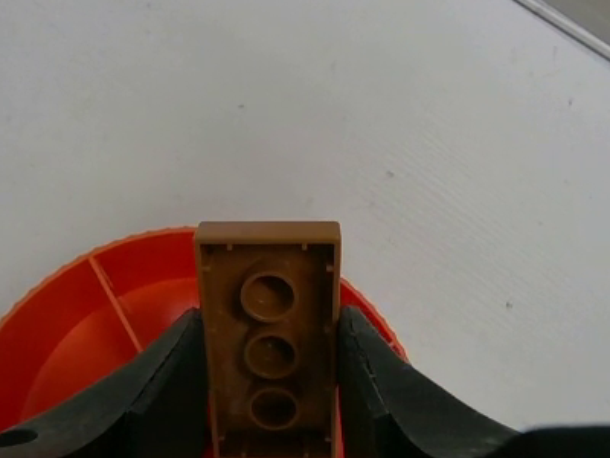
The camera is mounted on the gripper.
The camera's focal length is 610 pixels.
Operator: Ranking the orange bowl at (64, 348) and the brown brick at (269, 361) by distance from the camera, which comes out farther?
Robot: In terms of distance to the camera, between the orange bowl at (64, 348) and the brown brick at (269, 361) the larger belongs to the orange bowl.
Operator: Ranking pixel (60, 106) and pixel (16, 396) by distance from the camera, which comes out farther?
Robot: In terms of distance to the camera, between pixel (60, 106) and pixel (16, 396) the larger belongs to pixel (60, 106).
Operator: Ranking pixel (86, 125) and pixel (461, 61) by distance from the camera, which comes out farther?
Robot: In terms of distance to the camera, between pixel (86, 125) and pixel (461, 61) the larger belongs to pixel (461, 61).
